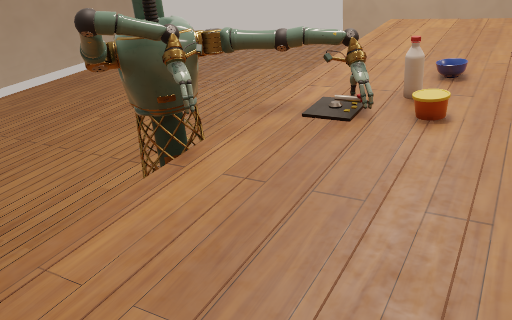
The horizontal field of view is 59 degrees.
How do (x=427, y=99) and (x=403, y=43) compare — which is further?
(x=403, y=43)

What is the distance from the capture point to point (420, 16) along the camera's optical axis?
5362 millimetres

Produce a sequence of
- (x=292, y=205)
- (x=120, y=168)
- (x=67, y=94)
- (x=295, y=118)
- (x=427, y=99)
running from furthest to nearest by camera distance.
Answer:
(x=67, y=94), (x=120, y=168), (x=295, y=118), (x=427, y=99), (x=292, y=205)

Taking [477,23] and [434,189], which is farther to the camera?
[477,23]

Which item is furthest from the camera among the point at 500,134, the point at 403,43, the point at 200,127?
the point at 403,43

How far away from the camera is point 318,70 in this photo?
1941 millimetres

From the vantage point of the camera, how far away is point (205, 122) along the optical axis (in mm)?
3593

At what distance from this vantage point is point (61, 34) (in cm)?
581.1

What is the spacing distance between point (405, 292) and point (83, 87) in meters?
4.836

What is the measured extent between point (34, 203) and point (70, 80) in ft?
10.028

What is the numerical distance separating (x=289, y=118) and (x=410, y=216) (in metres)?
0.636

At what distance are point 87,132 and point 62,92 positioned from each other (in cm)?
148.3

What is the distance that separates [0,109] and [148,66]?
3734 mm

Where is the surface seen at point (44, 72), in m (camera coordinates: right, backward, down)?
(-2.643, -5.680, -1.093)

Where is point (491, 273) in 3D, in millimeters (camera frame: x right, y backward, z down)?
(375, -723, 181)

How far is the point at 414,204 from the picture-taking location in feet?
3.036

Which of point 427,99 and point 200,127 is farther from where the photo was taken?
point 200,127

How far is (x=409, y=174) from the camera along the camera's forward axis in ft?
3.416

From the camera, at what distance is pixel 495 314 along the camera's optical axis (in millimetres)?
647

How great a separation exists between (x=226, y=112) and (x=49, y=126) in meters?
1.506

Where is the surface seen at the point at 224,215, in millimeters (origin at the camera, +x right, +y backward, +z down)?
(-66, -951, 116)

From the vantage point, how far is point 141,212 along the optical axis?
3.254 ft

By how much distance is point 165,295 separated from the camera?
74.3 centimetres
